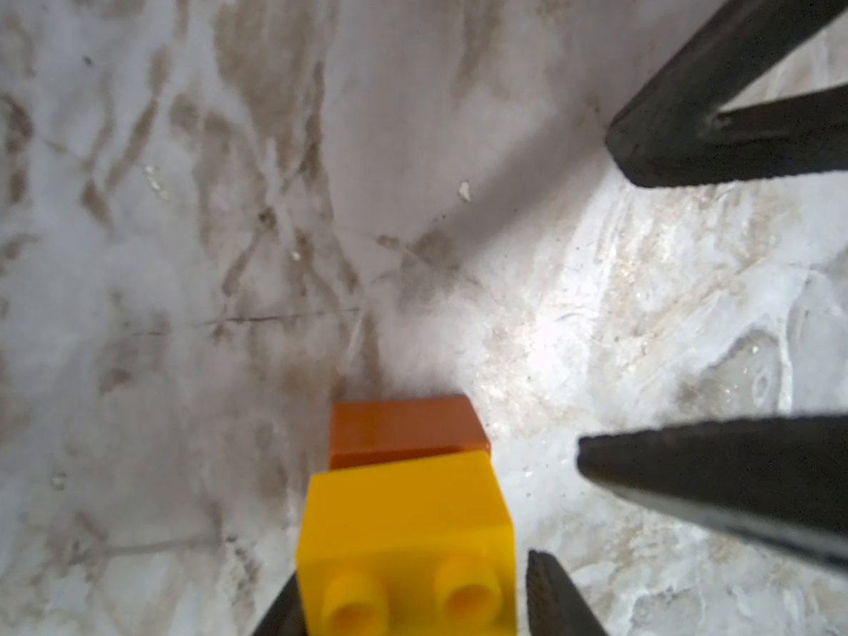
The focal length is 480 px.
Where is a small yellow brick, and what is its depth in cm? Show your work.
Location: (408, 543)
Endpoints: (300, 591), (514, 581)
Span in the image = √((514 - 300)² + (591 - 581)²) = 214 px
Real span ≈ 3.2 cm
Distance from the camera = focal length × real span / span in the image = 480 × 3.2 / 214 = 7.2 cm
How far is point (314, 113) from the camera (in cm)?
9.1
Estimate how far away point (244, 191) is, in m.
0.093
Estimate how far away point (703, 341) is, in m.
0.118
